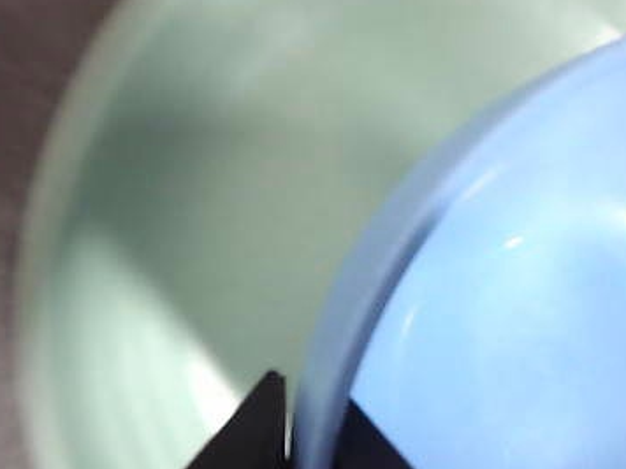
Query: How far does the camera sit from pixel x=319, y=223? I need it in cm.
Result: 18.6cm.
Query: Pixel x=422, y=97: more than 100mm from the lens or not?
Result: Yes.
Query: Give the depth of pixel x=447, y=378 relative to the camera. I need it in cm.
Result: 16.2cm.
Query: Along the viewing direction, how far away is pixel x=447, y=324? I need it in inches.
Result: 6.3in.
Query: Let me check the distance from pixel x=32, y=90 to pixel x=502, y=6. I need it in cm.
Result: 11.3cm.
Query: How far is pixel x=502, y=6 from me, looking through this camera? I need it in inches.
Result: 7.7in.
